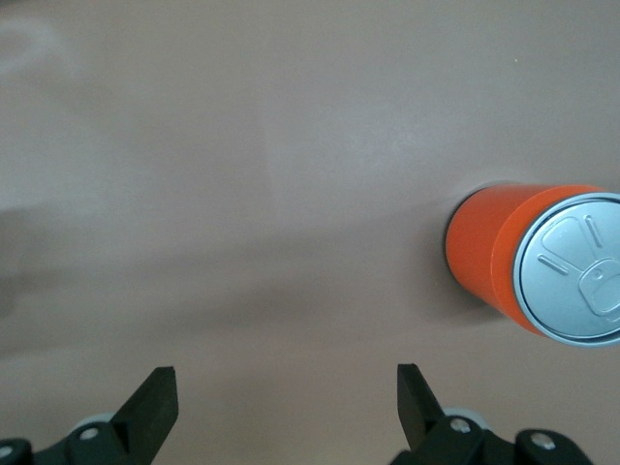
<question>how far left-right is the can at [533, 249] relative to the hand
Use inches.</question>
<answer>right 9.5 in</answer>
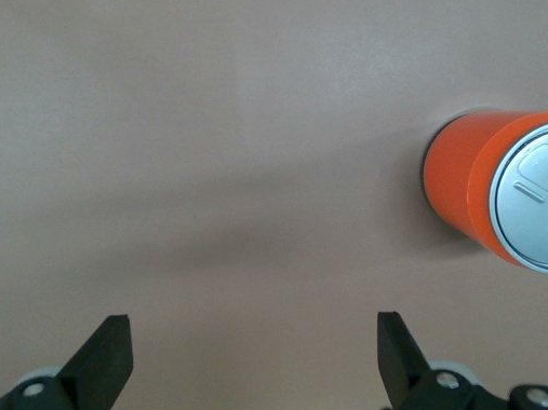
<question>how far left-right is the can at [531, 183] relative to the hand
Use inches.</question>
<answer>right 10.5 in</answer>
